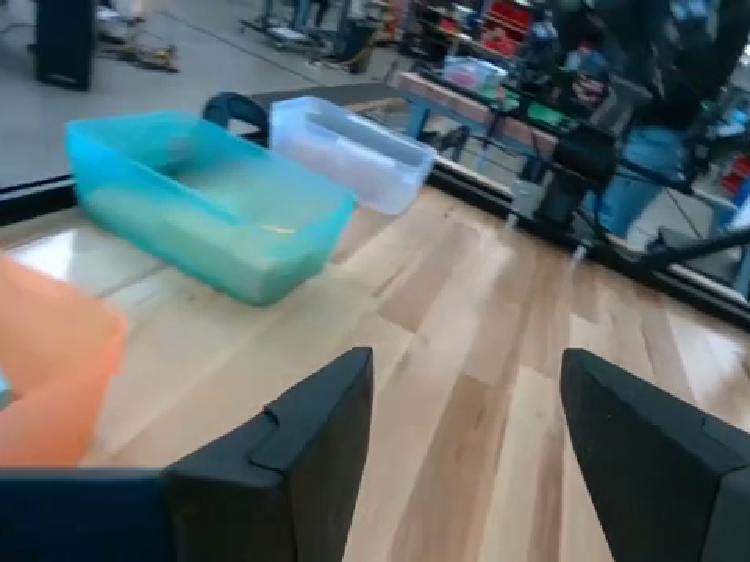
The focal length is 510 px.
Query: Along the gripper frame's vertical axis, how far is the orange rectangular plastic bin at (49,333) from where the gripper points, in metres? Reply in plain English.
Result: For the arm to point straight at the orange rectangular plastic bin at (49,333), its up/down shift in the gripper frame is 0.041 m down.
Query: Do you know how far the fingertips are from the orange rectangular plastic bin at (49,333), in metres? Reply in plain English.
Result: The distance from the fingertips to the orange rectangular plastic bin at (49,333) is 0.213 m.
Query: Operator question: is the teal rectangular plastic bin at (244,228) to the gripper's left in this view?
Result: yep
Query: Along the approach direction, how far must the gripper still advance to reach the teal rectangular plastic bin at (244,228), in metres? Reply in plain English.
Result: The forward offset of the teal rectangular plastic bin at (244,228) from the gripper's fingertips along the gripper's pointing direction is 0.224 m.
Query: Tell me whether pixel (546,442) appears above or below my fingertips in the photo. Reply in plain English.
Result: Pixel (546,442) appears below the fingertips in the photo.
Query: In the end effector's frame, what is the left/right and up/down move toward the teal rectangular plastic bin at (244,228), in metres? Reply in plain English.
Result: In the gripper's frame, pointing the fingers straight at the teal rectangular plastic bin at (244,228) calls for a shift of 0.131 m left and 0.022 m down.
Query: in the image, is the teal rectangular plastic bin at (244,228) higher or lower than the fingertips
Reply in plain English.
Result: The teal rectangular plastic bin at (244,228) is higher in the image.
